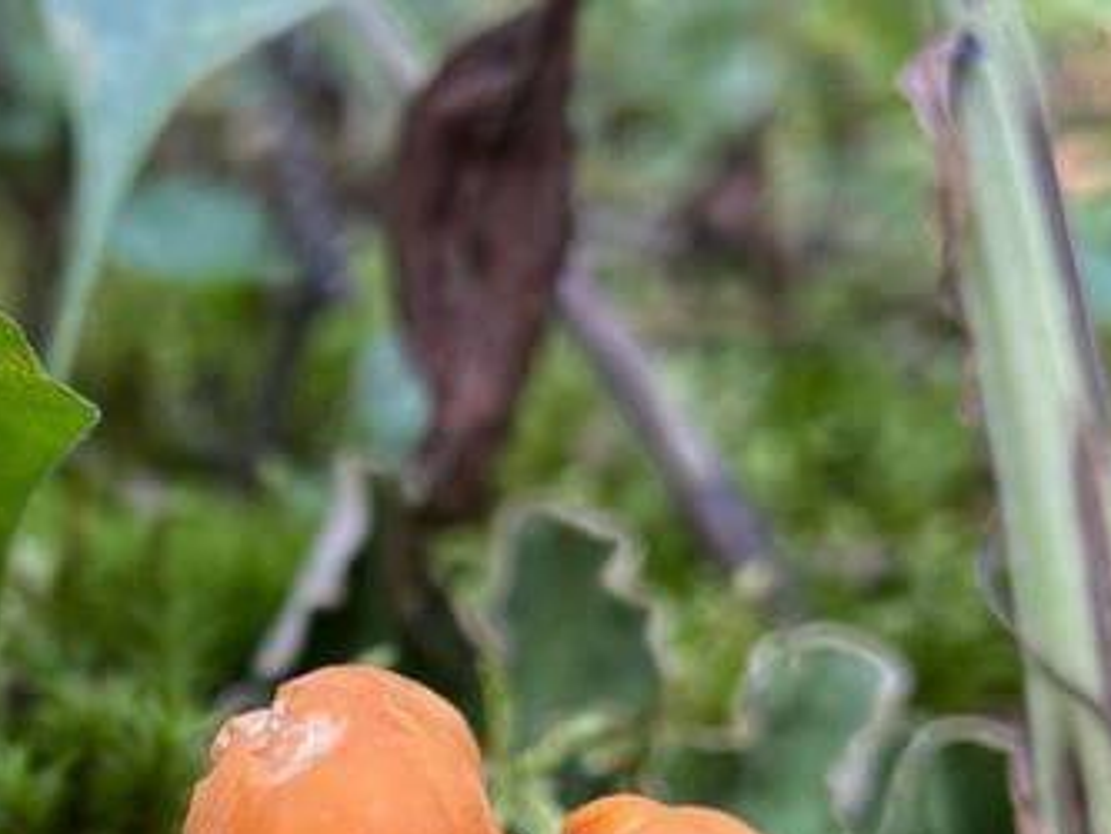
Question: Which is farther from the spot the photo was taken from, the spot at <448, 231> or the spot at <165, 65>?
Answer: Probably the spot at <448, 231>.

Question: Estimate the distance from the camera to the wavy-edged leaf at <802, 742>. A rough figure will do.
Answer: 29 centimetres.

Question: For the log: distance between the spot at <165, 65> and the wavy-edged leaf at <802, 742>? A rough figure will do.
Answer: Best guess: 9 centimetres.

